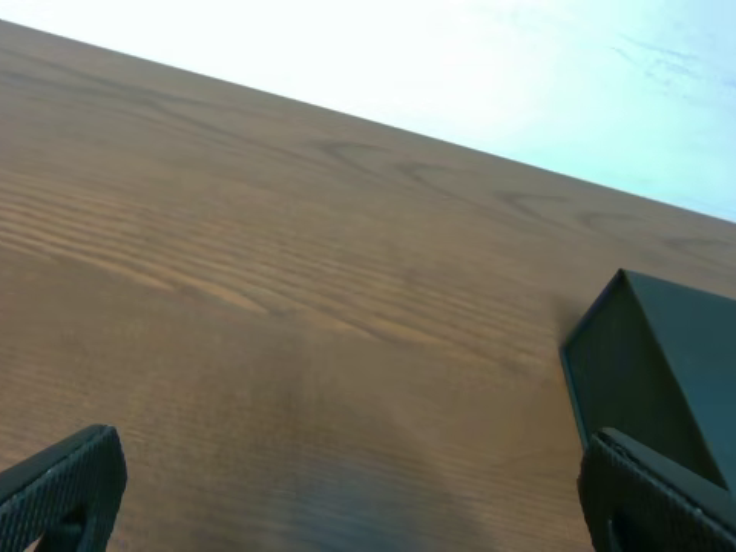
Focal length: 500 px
**Give an estimate of the distance between the spot at pixel (454, 485) and the spot at pixel (29, 434). Report lengths in m. A rough figure will do.**
0.21 m

**Find the distance between the spot at pixel (670, 411) and the spot at pixel (5, 134). Report lengths in m. A rough figure will do.**
0.50 m

**Let me know whether the spot at pixel (454, 485) is farther from the camera than 0.6 m. True or false?**
False

**Of the spot at pixel (650, 233) and the spot at pixel (670, 411), which is a longer way from the camera?**
The spot at pixel (650, 233)

**Estimate depth: the spot at pixel (503, 29). Report lengths in m. A rough figure will do.**
0.55 m

**For this image, determine the depth of the spot at pixel (364, 111). Report lengths in m. A rough figure will do.**
0.60 m

**what is distance of the spot at pixel (29, 434) to the camera
Report lengths in m. A rough figure will do.**
0.22 m

**How long would a straight line from the spot at pixel (503, 29) to the spot at pixel (364, 111) be? Report lengths in m. A rough figure will do.**
0.18 m

